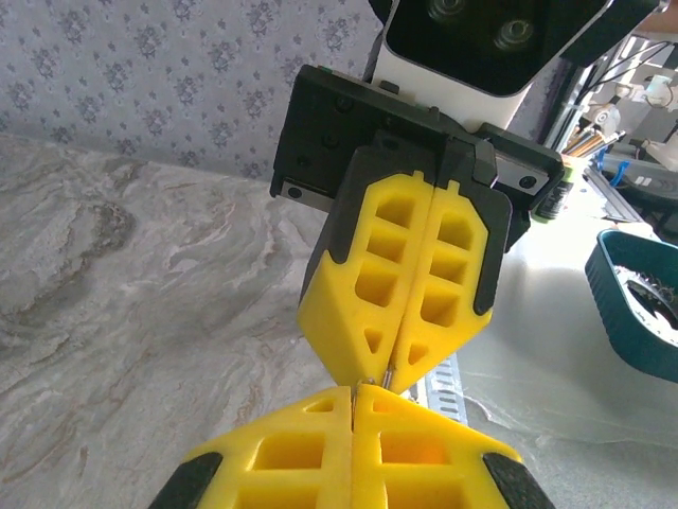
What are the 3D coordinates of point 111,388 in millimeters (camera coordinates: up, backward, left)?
(-119, -369, 208)

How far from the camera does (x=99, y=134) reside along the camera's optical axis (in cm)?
74.3

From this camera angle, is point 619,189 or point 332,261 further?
point 619,189

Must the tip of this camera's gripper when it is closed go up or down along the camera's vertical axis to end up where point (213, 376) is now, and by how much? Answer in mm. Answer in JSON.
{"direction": "down", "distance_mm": 81}

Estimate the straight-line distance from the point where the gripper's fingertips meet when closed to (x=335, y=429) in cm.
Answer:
2.3

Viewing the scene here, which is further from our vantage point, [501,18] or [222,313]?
[222,313]

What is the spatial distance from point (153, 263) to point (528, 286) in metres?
0.506

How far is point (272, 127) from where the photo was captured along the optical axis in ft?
2.353

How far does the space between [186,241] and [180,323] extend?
14.2 centimetres

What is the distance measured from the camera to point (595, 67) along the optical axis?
595 millimetres

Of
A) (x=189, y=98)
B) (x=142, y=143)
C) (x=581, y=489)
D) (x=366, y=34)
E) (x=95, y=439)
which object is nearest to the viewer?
(x=95, y=439)

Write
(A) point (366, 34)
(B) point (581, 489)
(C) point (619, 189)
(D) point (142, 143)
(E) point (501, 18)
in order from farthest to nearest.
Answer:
1. (C) point (619, 189)
2. (D) point (142, 143)
3. (A) point (366, 34)
4. (B) point (581, 489)
5. (E) point (501, 18)

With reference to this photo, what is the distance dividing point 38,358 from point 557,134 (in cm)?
74.1

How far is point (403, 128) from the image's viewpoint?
134 mm

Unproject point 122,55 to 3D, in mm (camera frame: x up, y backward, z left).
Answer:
(320, -659, 356)

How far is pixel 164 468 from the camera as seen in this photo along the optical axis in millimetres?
327

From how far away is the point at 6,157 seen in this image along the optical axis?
0.613 meters

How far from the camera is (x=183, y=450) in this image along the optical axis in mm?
340

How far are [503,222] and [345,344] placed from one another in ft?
0.201

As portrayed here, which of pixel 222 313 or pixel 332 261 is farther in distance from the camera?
pixel 222 313

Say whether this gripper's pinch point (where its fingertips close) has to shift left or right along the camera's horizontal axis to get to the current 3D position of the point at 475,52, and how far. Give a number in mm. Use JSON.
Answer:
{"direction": "right", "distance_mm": 35}

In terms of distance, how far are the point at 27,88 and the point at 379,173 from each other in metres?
0.841

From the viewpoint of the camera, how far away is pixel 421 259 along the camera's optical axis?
0.116m

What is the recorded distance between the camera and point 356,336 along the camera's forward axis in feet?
0.347

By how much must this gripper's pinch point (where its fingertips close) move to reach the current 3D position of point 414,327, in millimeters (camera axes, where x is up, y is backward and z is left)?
(16, -17, -17)

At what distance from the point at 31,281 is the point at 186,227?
185 mm

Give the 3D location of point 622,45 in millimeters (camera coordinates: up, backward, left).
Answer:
(297, -582, -394)
